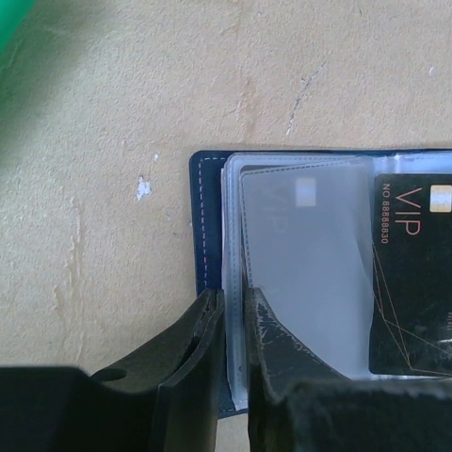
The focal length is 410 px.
How far sideways must you move the gripper to be aligned with the black VIP card at <441, 212> (m)? Format: JSON Positive means right.
=> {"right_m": 0.084}
Along the line the hand is pointing, how far ahead of the fingertips does the black VIP card at <441, 212> lie (m)? Format: JSON
=> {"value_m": 0.035}
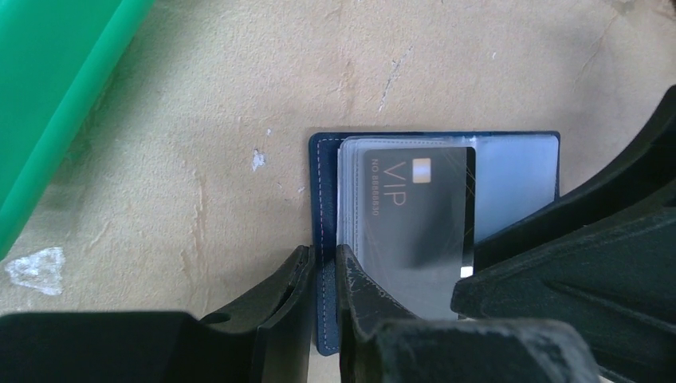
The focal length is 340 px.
How far sideways must you move the gripper to be aligned with the black VIP card at <416, 191> (m)? Format: JSON Use signs: + is right.
=> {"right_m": 0.042}
Along the line the hand is pointing, how far ahead of the fingertips does the black VIP card at <416, 191> lie (m)? Format: JSON
=> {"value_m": 0.027}
